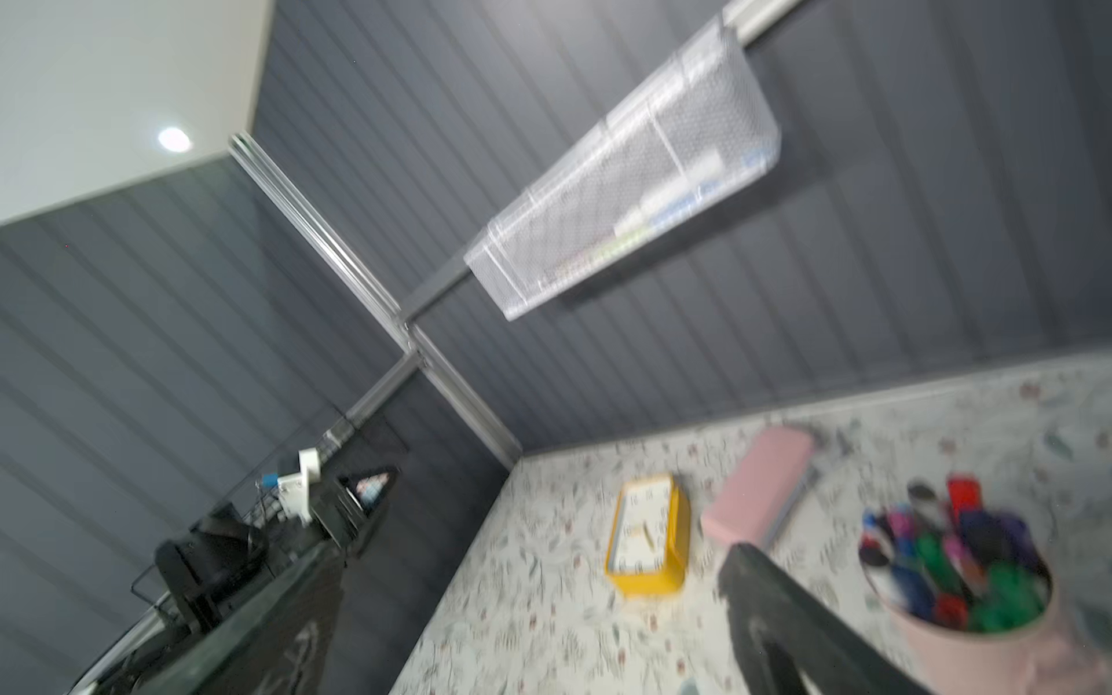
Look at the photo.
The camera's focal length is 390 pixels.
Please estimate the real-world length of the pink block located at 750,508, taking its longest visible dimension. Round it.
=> About 0.16 metres.
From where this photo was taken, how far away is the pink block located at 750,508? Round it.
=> Estimated at 0.45 metres.
